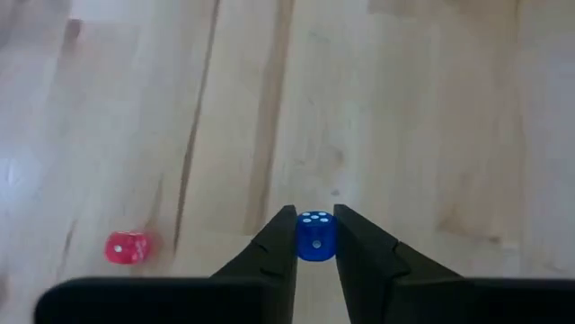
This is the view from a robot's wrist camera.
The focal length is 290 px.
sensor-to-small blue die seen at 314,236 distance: 99 millimeters
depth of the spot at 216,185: 153 millimeters
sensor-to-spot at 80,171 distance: 154 millimeters
